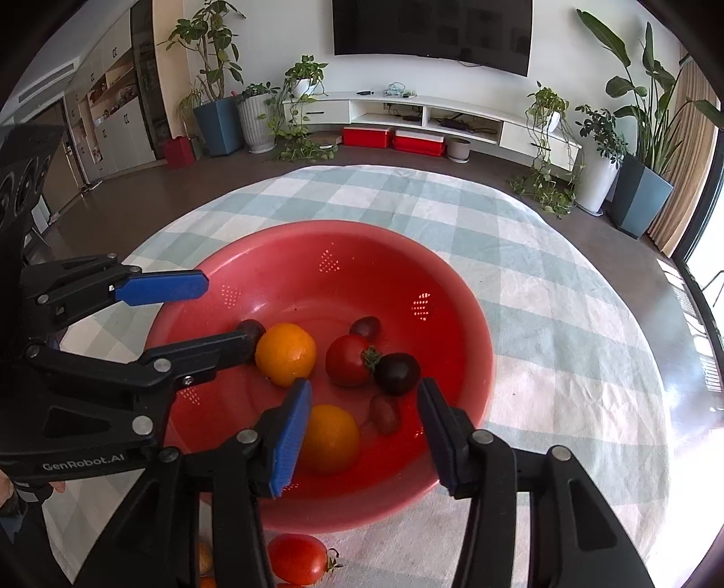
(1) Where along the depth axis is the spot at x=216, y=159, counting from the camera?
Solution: Maybe 189.8 centimetres.
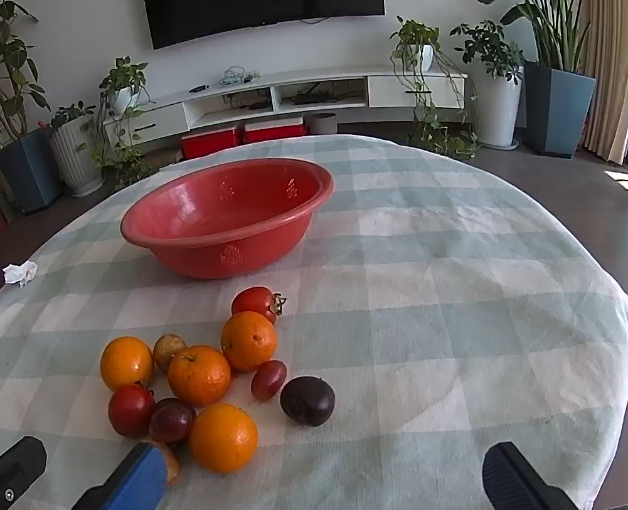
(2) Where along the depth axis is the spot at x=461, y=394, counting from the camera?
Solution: Maybe 20.4 centimetres.
